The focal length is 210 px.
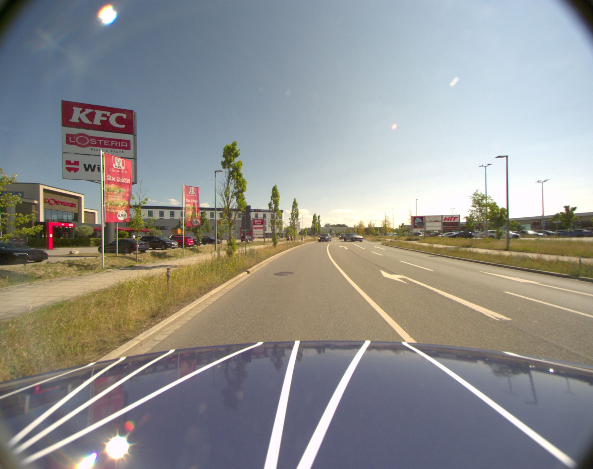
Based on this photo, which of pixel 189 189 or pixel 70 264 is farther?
pixel 189 189

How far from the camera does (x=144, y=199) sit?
1525 cm

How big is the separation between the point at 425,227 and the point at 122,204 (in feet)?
142

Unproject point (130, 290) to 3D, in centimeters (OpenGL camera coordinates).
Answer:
(-458, -146, -570)

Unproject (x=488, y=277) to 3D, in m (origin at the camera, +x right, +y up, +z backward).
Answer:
(7.03, -1.49, -7.66)

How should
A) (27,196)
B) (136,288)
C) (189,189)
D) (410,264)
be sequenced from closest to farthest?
1. (136,288)
2. (410,264)
3. (189,189)
4. (27,196)

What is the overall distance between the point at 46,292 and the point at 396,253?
18.7 meters

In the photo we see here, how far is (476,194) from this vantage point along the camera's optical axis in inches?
815

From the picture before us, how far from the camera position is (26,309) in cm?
472

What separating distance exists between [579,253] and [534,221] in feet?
288

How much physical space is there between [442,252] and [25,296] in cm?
1926

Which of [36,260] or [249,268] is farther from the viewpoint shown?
[36,260]

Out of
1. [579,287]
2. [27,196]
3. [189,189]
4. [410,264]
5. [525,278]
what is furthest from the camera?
[27,196]

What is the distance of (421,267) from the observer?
993 centimetres

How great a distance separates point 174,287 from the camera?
6.65m

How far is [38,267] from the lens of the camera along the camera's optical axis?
12671mm

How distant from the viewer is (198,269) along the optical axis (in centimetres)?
756

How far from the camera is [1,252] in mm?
12618

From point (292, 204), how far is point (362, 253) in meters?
17.6

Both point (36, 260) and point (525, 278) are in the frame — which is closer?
point (525, 278)

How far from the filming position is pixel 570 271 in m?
7.40

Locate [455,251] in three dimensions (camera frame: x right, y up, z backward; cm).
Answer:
(1200, -112, -1586)

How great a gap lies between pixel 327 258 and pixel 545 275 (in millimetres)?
9351
